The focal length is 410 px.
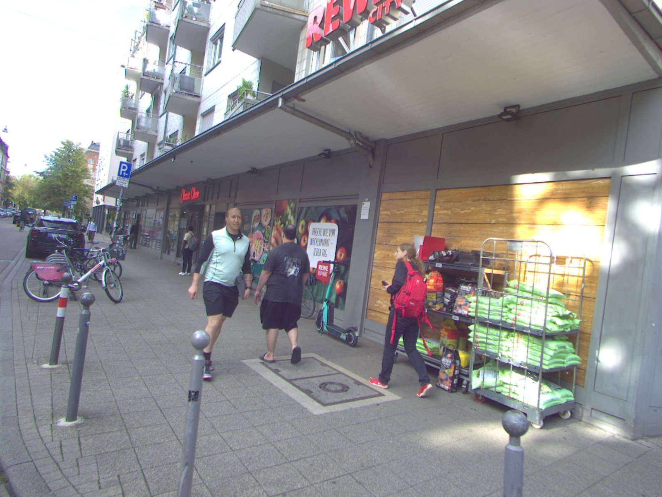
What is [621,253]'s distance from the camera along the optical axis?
4034 mm

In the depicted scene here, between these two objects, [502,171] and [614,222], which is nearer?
[614,222]

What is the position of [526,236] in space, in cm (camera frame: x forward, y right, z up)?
(490, 238, 14)

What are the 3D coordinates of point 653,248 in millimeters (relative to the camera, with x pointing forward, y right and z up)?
(3817, 3068, -3)

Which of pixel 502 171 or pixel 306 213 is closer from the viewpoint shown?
pixel 502 171

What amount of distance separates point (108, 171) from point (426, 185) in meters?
47.0

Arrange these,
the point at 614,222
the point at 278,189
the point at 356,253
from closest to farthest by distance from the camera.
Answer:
the point at 614,222 < the point at 356,253 < the point at 278,189

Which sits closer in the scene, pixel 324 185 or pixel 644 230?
pixel 644 230

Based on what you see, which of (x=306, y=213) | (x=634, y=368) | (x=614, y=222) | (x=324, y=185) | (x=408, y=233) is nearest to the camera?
(x=634, y=368)

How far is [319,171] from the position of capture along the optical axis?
9013mm

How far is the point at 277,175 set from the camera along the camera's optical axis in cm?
1064

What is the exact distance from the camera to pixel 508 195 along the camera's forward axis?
5.17 meters

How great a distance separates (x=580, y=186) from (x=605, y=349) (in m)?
1.68

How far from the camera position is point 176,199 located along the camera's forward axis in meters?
19.4

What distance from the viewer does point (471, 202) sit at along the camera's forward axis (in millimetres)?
5590

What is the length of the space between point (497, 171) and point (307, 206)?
466 cm

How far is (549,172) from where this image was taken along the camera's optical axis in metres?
4.71

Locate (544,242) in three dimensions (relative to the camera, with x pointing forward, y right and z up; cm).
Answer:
(471, 249, 7)

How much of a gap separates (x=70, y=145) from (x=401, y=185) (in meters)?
68.8

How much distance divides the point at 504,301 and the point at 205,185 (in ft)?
44.1

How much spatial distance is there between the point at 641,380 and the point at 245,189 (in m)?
10.5

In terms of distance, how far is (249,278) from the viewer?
16.0 feet

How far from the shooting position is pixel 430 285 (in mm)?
4577
